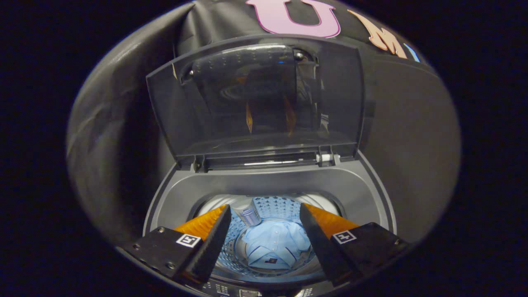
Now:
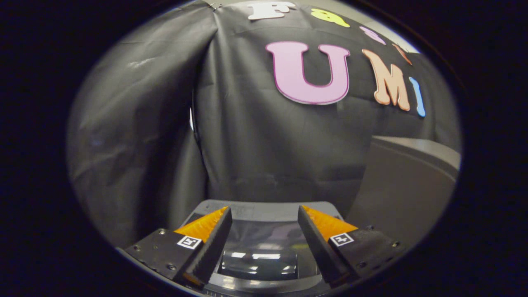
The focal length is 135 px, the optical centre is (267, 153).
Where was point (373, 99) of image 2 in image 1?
[369, 42]
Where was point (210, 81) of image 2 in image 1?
[190, 34]
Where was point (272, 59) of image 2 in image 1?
[254, 9]
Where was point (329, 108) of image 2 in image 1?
[322, 43]
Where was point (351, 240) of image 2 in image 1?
on the gripper
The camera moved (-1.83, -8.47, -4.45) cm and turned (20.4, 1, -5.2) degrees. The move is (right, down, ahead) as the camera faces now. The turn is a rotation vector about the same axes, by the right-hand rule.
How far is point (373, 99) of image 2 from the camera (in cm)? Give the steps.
Same point in image 1: (369, 42)
Lens distortion: too large to triangulate
Depth by eye ≈ 35.8 cm
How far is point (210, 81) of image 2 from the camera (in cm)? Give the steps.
Same point in image 1: (190, 34)
Lens distortion: too large to triangulate
Depth by eye ≈ 36.0 cm
